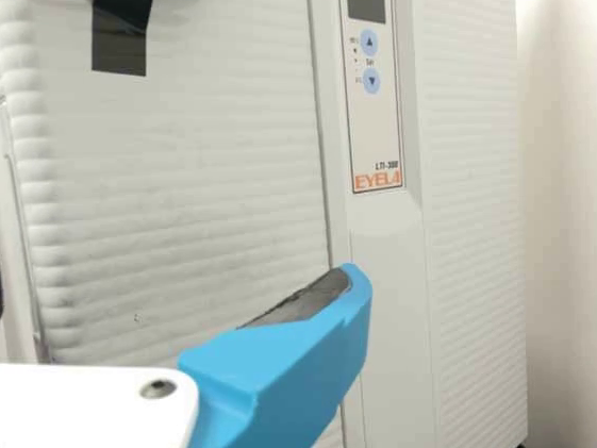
* **which farther pixel (x=446, y=162) or the door at (x=187, y=199):** pixel (x=446, y=162)
* **measured depth of the control panel at (x=376, y=125):** 214 mm
* **estimated depth of pixel (x=180, y=214):** 168 mm
* **direct distance the control panel at (x=376, y=125)–pixel (x=402, y=311):** 94 mm
* **far object pixel (x=237, y=79) vs pixel (x=498, y=381):** pixel (x=498, y=381)
* **shallower of pixel (x=264, y=84) and pixel (x=402, y=311):** pixel (x=264, y=84)
